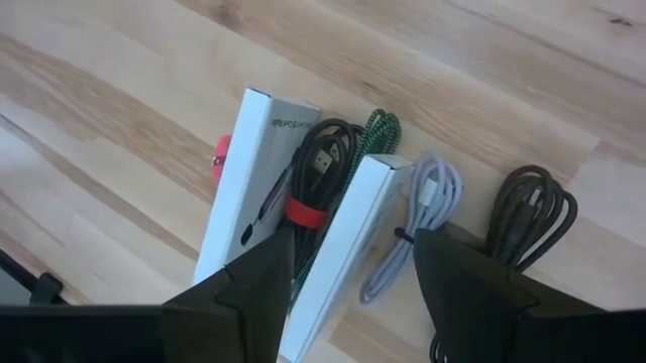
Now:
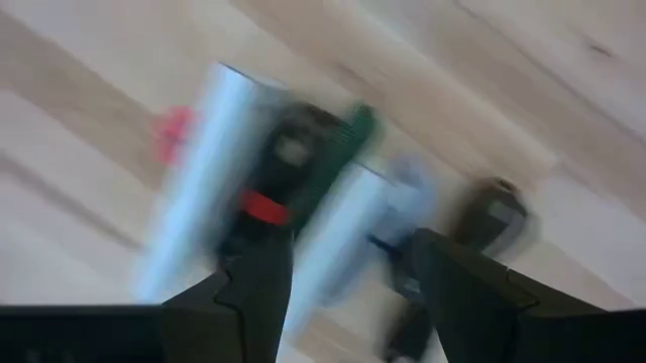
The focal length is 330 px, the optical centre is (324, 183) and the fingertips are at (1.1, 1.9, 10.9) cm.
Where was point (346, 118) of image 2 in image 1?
[369, 126]
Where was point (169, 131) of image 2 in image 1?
[220, 156]
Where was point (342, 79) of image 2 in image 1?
[365, 94]
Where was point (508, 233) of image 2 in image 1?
[541, 216]
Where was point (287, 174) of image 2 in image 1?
[321, 182]
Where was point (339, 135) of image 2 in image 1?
[365, 142]
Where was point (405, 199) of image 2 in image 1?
[431, 194]
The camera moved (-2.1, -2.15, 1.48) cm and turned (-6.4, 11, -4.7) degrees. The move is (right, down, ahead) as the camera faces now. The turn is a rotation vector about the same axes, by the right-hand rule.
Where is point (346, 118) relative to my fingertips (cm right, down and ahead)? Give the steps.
Match in image 1: (369, 126)
Lens distortion: small
Without the rotation = (369, 126) rotated by (6.4, -11, 4.7) degrees = (312, 89)
Shift in x = 312 − 346 = -34 px
Pixels from centre = 312 − 324 = -12 px
Depth = (focal length × move right − pixels from centre × move ahead) / shift = (330 × (-2.1) − (-12) × 1.48) / (-34) = (-693 − (-17.76)) / (-34) = -675.24 / (-34) = 19.9 cm
Right of the camera = (x − centre x) × depth / focal length = (346 − 324) × 19.9 / 330 = 1.3 cm
Down from the camera = (y − centre y) × depth / focal length = (118 − 183) × 19.9 / 330 = -3.9 cm
Offset = (right, down, depth) − fingertips = (1.3, -3.9, 19.9) − (1.1, 1.9, 10.9) = (0.2, -5.8, 9.0) cm
Between the fingers? no
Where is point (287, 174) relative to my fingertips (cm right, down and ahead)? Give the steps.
Match in image 1: (321, 182)
Lens distortion: small
Without the rotation = (321, 182) rotated by (6.4, -11, 4.7) degrees = (258, 142)
Shift in y = 142 − 174 = -32 px
Pixels from centre = 142 − 183 = -41 px
Depth = (focal length × move down − pixels from centre × move ahead) / shift = (330 × (-2.15) − (-41) × 1.48) / (-32) = (-709.5 − (-60.68)) / (-32) = -648.82 / (-32) = 20.3 cm
Right of the camera = (x − centre x) × depth / focal length = (287 − 324) × 20.3 / 330 = -2.3 cm
Down from the camera = (y − centre y) × depth / focal length = (174 − 183) × 20.3 / 330 = -0.6 cm
Offset = (right, down, depth) − fingertips = (-2.3, -0.6, 20.3) − (1.1, 1.9, 10.9) = (-3.4, -2.5, 9.4) cm
Between the fingers? no
